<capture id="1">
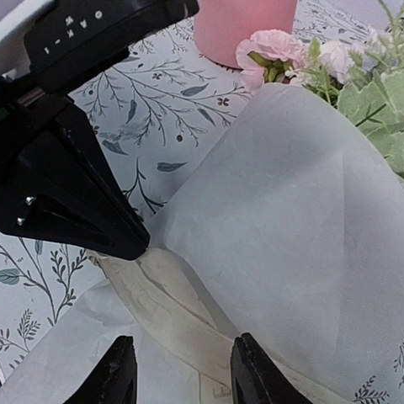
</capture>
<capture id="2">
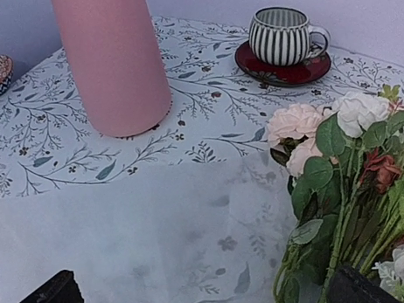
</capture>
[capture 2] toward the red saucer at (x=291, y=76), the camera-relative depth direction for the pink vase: farther
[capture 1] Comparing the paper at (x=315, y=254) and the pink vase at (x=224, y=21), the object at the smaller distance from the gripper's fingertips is the paper.
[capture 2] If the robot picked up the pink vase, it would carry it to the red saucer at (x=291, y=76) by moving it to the right in the frame.
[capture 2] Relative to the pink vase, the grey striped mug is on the right in the image.
